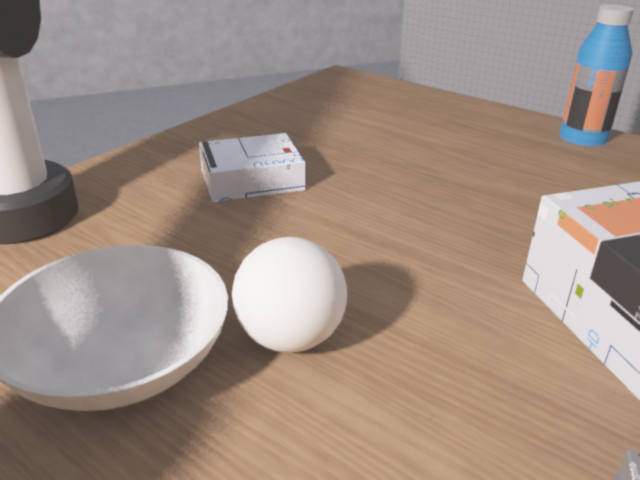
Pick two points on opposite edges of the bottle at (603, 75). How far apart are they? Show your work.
Actual size ~ 4.8 cm
Endpoints: (575, 67), (624, 81)
Size in pixels = sqrt((624 - 575)**2 + (81 - 67)**2) = 51 px
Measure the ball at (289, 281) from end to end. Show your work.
Actual size ~ 6.4 cm
Endpoints: (289, 237), (289, 351)
Size in pixels = 351 - 237 = 114 px
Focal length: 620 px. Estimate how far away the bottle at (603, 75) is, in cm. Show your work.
Distance = focal length * actual size / size in pixels = 620 * 4.8 / 51 = 58.4 cm
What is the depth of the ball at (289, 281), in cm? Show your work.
Distance = focal length * actual size / size in pixels = 620 * 6.4 / 114 = 34.8 cm
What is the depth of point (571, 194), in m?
0.40
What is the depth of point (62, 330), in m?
0.37
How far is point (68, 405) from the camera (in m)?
0.29
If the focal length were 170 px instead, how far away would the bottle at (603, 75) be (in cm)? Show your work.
Distance = focal length * actual size / size in pixels = 170 * 4.8 / 51 = 16.0 cm
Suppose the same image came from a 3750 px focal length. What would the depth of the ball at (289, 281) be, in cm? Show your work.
Distance = focal length * actual size / size in pixels = 3750 * 6.4 / 114 = 210.5 cm
